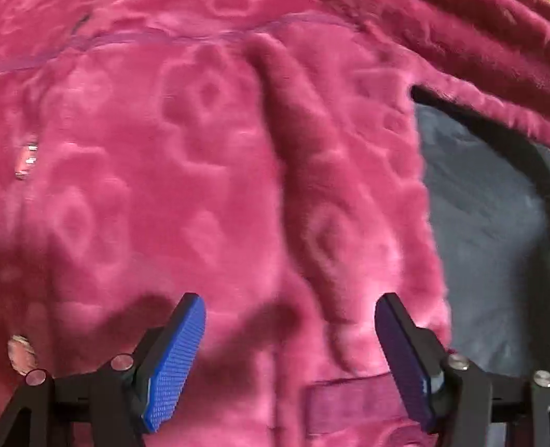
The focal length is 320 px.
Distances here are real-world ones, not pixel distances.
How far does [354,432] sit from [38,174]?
0.19 meters

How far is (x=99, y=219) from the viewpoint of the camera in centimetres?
11.8

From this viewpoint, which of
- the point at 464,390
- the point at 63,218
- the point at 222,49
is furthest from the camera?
the point at 222,49

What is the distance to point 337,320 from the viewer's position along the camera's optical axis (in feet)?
0.42

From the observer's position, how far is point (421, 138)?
0.564 ft

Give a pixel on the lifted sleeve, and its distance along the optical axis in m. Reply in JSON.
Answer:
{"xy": [503, 49], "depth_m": 0.169}

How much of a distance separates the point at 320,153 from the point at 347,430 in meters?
0.13

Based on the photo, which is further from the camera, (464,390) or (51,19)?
(51,19)

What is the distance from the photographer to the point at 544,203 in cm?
19.4

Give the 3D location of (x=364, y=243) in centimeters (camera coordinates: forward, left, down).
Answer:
(13.2, -3.8, 0.9)

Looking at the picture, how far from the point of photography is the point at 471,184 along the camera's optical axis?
17.4 cm

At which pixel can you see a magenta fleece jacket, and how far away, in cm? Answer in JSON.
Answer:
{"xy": [171, 153], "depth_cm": 13.4}

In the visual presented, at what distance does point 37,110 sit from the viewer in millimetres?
119

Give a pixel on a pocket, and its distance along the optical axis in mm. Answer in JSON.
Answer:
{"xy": [358, 402], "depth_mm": 126}

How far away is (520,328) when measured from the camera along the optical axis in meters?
0.16

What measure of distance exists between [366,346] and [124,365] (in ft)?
0.33

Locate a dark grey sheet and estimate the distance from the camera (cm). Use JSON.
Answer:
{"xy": [503, 257], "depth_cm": 16.8}

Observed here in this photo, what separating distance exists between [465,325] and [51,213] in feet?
0.70

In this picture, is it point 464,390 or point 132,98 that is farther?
point 132,98

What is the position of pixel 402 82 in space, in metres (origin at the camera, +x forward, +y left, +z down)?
(0.163, -0.074, -0.083)

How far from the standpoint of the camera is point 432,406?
61 millimetres
